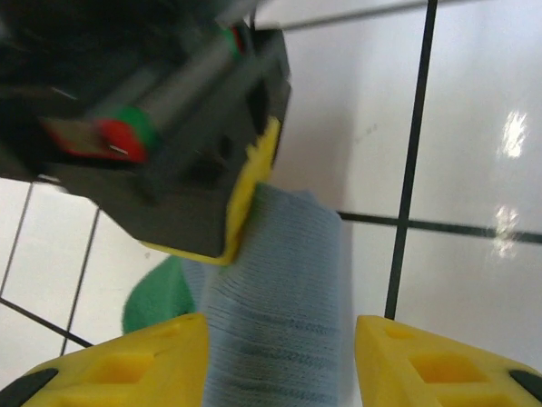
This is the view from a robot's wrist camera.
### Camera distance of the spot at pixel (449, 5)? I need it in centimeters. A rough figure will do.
Roughly 15 cm

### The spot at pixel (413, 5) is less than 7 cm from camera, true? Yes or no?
No

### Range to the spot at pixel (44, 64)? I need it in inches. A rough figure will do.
Roughly 3 in

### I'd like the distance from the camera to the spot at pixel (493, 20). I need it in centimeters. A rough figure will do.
Roughly 14 cm

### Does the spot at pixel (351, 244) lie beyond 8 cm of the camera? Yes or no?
Yes

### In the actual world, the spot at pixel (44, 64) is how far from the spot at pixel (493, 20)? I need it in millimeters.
Roughly 160 mm

